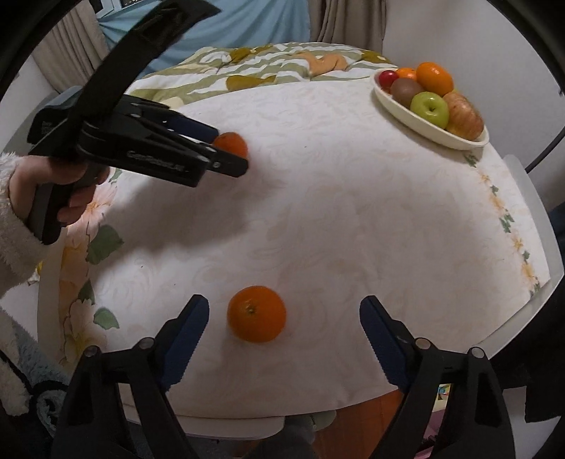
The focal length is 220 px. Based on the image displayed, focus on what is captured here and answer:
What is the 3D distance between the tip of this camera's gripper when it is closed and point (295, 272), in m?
0.03

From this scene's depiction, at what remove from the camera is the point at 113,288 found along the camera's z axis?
159 mm

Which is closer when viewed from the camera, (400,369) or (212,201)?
(400,369)

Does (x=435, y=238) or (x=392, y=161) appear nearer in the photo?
(x=435, y=238)

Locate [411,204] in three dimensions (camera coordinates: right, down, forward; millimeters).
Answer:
(120, -35, 174)

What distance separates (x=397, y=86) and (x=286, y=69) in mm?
518

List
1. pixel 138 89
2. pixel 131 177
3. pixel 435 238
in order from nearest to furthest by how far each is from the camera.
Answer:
pixel 435 238 → pixel 131 177 → pixel 138 89

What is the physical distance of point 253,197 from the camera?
186mm

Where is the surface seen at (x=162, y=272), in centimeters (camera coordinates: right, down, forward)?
(-10.2, 2.6, 16.4)

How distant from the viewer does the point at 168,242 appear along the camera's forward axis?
0.17 metres

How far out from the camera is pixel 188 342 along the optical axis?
79 millimetres

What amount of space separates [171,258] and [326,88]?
310 millimetres

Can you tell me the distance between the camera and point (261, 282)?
0.511ft

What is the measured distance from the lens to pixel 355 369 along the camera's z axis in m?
0.12

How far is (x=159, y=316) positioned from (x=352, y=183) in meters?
0.20

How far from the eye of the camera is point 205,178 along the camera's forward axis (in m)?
0.20

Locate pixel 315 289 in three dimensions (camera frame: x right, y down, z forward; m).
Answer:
(0.023, 0.034, 0.151)

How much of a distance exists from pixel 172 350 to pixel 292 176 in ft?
0.56

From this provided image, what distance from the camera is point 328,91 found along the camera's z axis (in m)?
0.26

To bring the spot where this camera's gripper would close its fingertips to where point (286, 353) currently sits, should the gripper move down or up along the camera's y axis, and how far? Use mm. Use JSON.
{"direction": "down", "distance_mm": 39}

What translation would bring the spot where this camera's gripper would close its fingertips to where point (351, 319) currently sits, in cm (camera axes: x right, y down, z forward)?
(4.6, 1.8, 1.0)

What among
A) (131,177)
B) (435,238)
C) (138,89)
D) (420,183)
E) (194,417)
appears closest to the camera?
(194,417)

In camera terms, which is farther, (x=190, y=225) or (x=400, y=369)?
(x=190, y=225)

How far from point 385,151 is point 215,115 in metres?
0.22

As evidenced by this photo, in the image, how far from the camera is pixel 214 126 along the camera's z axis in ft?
0.78

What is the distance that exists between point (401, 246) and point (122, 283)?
252mm

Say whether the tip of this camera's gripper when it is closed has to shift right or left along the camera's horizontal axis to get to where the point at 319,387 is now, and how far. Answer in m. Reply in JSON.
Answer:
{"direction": "right", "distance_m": 0.023}
